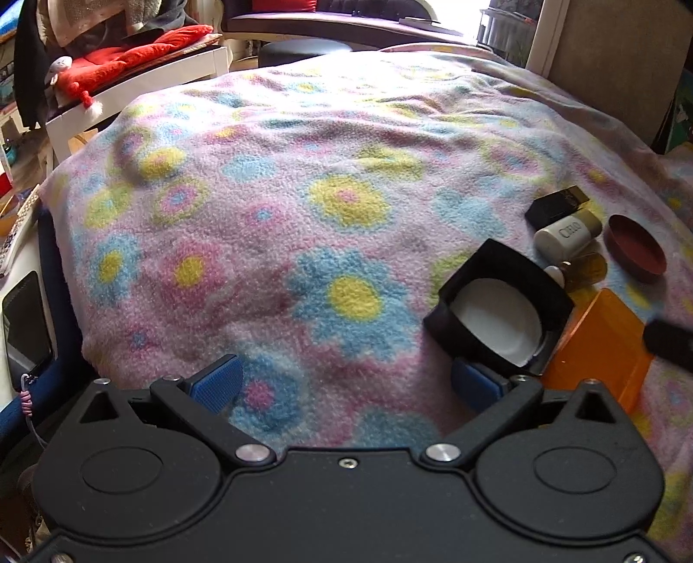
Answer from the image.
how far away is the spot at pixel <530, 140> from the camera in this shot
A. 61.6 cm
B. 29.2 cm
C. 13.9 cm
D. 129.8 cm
B
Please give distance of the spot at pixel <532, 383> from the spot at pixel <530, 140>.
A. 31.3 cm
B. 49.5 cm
A
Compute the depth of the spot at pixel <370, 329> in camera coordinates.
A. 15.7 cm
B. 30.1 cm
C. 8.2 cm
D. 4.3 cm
A
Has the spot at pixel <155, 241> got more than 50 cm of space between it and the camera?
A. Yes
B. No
B
